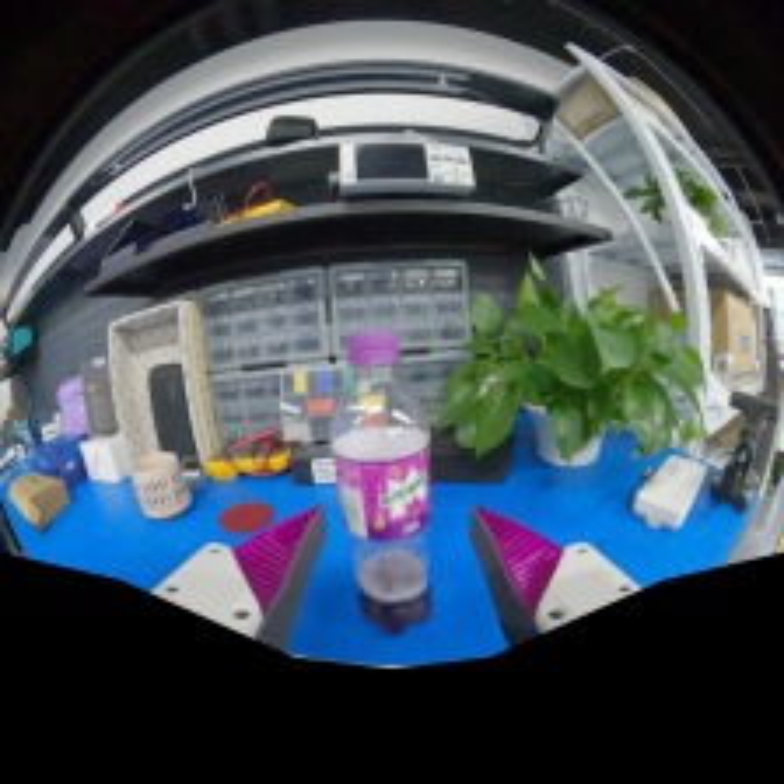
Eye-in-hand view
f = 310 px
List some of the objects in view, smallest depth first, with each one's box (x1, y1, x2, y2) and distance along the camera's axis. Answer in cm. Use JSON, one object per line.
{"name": "plastic bottle", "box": [332, 332, 430, 602], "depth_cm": 15.9}
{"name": "green potted plant", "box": [438, 256, 704, 466], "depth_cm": 30.3}
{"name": "beige patterned cup", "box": [133, 452, 206, 518], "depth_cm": 33.2}
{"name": "red round coaster", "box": [220, 500, 273, 532], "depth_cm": 38.4}
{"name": "black speaker", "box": [147, 364, 200, 458], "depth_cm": 46.9}
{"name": "beige fabric storage box", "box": [108, 301, 220, 462], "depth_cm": 51.6}
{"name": "clear plastic drawer organizer", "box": [200, 270, 329, 371], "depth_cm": 55.9}

